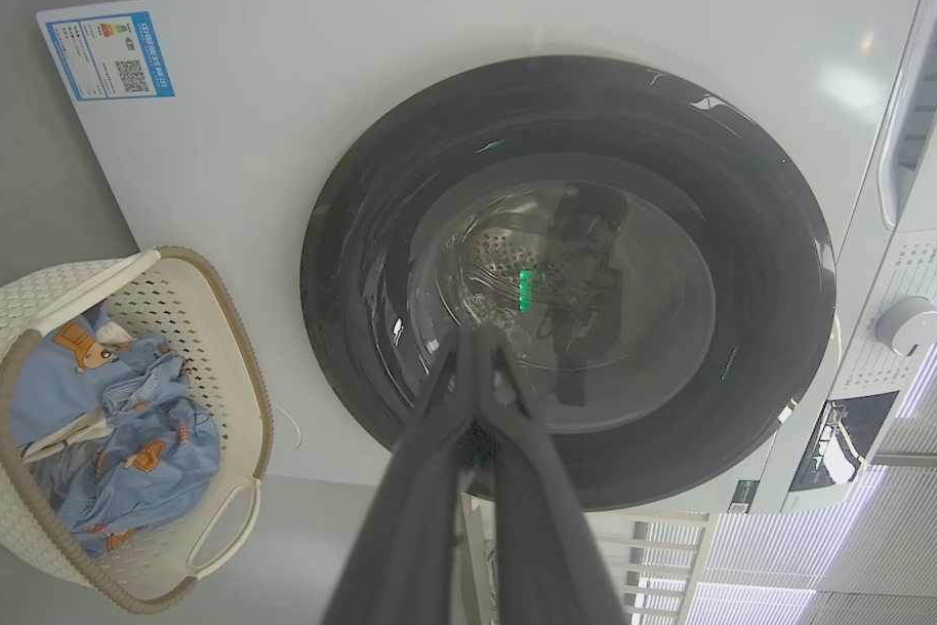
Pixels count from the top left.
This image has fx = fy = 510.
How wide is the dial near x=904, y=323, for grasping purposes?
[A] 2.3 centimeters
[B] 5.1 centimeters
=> [B]
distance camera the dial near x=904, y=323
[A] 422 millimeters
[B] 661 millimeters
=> [A]
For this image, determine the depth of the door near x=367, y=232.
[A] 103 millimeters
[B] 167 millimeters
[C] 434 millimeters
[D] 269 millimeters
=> [C]
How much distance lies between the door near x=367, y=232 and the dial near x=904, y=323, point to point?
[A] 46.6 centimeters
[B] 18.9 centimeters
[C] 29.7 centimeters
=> [A]
